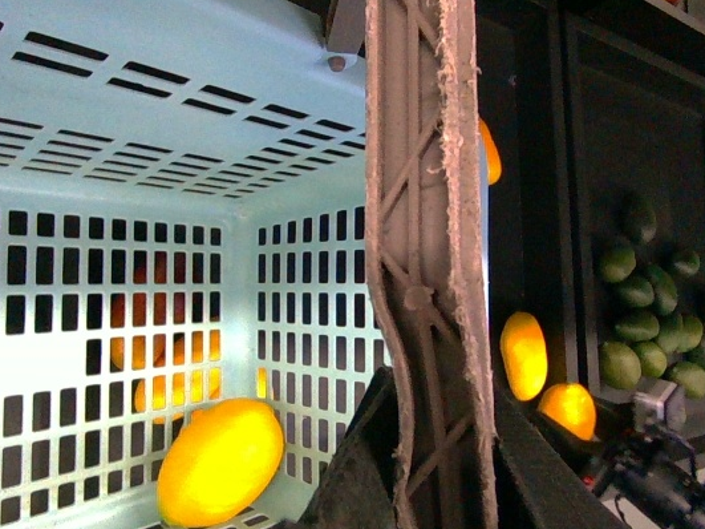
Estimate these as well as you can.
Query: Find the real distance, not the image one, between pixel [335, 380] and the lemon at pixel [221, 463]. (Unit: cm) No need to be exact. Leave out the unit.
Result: 9
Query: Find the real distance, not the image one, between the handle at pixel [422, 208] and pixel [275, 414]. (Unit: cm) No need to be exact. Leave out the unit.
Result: 32
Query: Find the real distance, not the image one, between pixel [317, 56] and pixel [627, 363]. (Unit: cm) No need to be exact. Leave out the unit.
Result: 76
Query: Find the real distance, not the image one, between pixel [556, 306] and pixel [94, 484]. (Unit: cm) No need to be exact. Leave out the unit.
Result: 61
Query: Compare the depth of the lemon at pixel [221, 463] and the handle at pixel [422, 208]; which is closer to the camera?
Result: handle
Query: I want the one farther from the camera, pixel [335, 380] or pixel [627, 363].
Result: pixel [627, 363]
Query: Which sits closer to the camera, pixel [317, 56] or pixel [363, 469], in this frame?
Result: pixel [363, 469]
